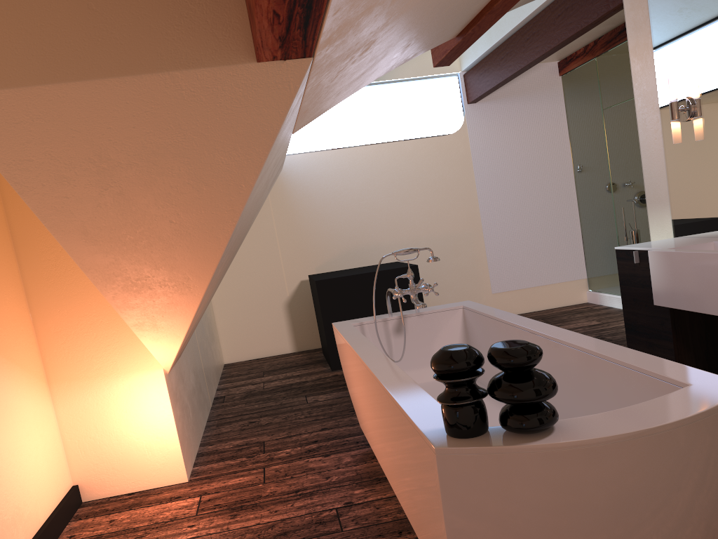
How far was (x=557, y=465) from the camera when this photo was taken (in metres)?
1.34

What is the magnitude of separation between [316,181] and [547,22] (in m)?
2.55

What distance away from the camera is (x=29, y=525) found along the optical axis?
8.44ft

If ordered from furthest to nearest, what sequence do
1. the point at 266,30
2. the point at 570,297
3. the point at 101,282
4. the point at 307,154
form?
the point at 570,297
the point at 307,154
the point at 101,282
the point at 266,30

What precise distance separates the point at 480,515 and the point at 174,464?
215 cm

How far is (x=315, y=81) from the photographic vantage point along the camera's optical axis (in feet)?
5.68

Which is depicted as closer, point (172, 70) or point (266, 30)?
point (266, 30)

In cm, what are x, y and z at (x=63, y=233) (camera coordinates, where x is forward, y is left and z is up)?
(184, 87, 18)

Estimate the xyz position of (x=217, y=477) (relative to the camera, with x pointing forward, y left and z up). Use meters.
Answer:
(3.20, 0.73, -0.94)

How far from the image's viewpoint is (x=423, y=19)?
2155 millimetres

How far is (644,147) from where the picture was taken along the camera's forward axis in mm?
3592

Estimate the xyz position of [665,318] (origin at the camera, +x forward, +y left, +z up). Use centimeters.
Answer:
(308, -152, -12)

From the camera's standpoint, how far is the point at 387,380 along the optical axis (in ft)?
6.66

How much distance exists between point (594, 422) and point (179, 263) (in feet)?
4.68

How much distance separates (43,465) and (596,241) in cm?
534

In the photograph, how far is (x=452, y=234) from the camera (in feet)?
20.8

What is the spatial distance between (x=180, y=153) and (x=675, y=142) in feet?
8.68

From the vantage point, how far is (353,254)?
621 cm

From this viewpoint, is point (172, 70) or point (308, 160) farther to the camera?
point (308, 160)

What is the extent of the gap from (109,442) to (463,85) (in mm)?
4827

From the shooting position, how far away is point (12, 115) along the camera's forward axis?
1385 mm

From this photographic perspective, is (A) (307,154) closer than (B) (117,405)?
No

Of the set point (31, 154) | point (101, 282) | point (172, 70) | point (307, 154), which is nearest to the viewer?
point (172, 70)
